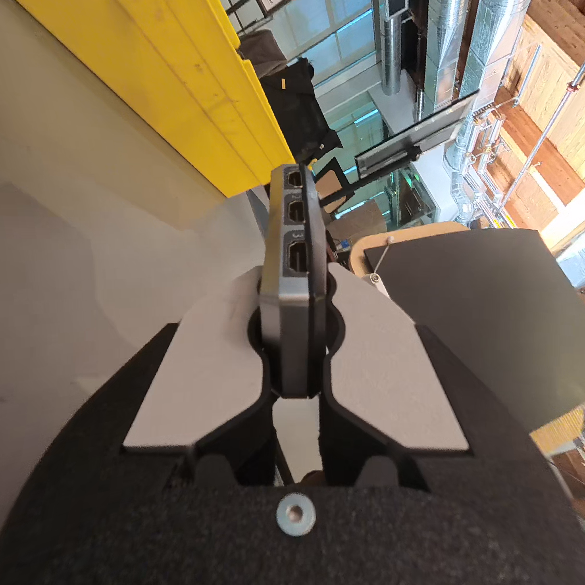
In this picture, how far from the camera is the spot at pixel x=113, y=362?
14.9 cm.
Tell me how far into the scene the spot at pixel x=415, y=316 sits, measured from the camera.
41.7 cm.
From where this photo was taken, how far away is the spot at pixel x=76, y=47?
22.6 cm.
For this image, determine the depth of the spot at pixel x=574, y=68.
270.7 cm.
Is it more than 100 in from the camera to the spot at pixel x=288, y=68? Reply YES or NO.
NO.
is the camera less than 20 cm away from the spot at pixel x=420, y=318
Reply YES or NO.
NO.
